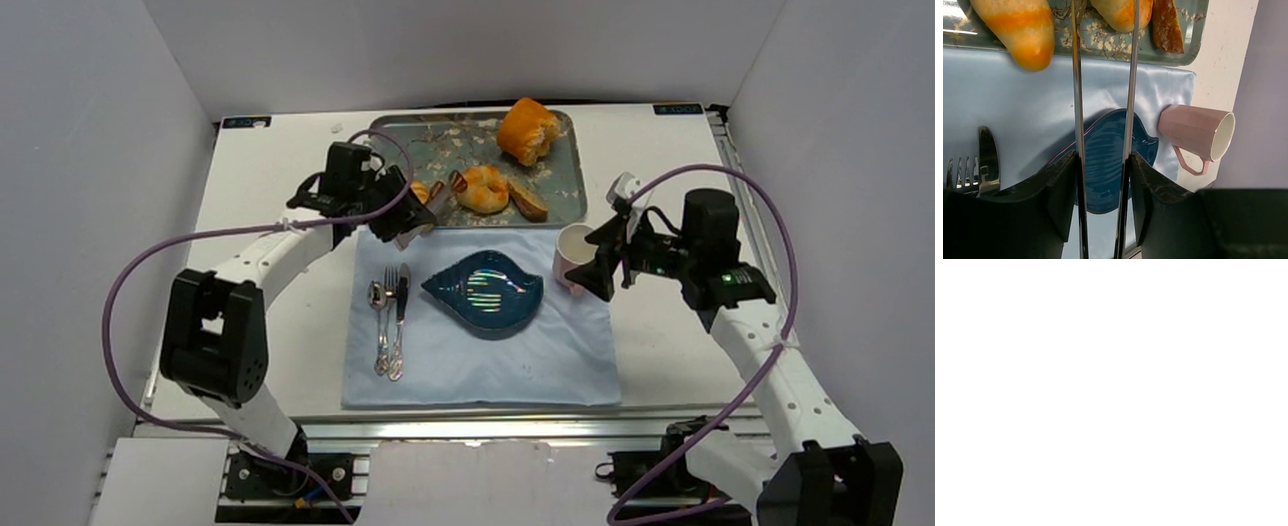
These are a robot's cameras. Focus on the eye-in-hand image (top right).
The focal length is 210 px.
(1) Pixel (1046, 69) is less than 380 mm from camera, true? True or false?
Solution: True
(2) What's the distance to the small oblong roll seen at (1018, 30) from the camera position?
Solution: 162 mm
(3) Distance between pixel (1162, 142) and the small oblong roll seen at (1018, 30) please
Solution: 333 mm
(4) Can you estimate how far pixel (1021, 241) is from pixel (963, 55)?
Solution: 174 mm
(5) Between pixel (1021, 241) and pixel (1050, 249), which is nearer the lens?
Solution: Pixel (1021, 241)
(6) How far off is pixel (1164, 244) from whoever took this picture?
Solution: 65 mm
(7) What's the additional depth of pixel (1162, 142) compared with pixel (963, 55)?
Solution: 253 mm
(8) Guess how far pixel (1008, 61) is from the lens.
Solution: 197 mm
